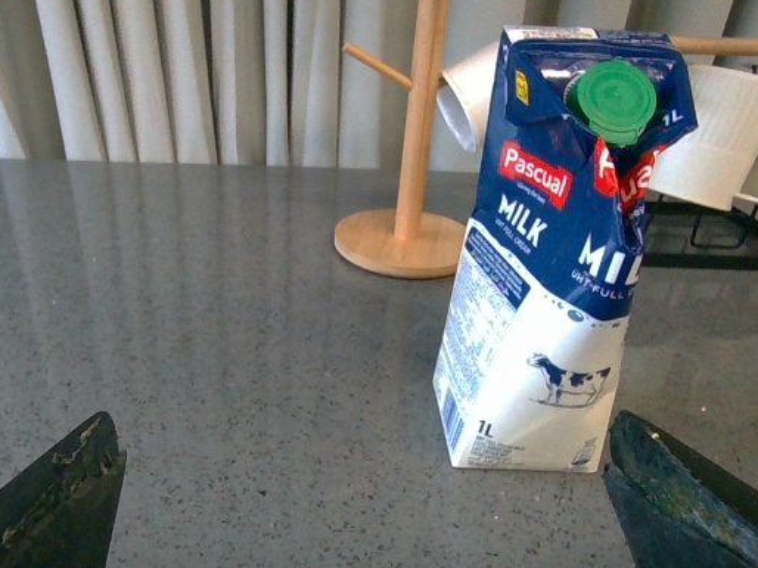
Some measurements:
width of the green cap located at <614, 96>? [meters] For the green cap located at <614, 96>, the width is 0.029 meters.
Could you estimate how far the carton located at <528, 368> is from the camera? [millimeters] The camera is separated from the carton located at <528, 368> by 251 millimeters.
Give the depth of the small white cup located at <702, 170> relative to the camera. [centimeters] The estimated depth of the small white cup located at <702, 170> from the camera is 44.8 centimeters.
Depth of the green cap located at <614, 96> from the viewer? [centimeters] The green cap located at <614, 96> is at a depth of 21.8 centimeters.
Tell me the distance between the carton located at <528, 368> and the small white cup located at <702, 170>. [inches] Going straight from the carton located at <528, 368> to the small white cup located at <702, 170> covers 12.4 inches.
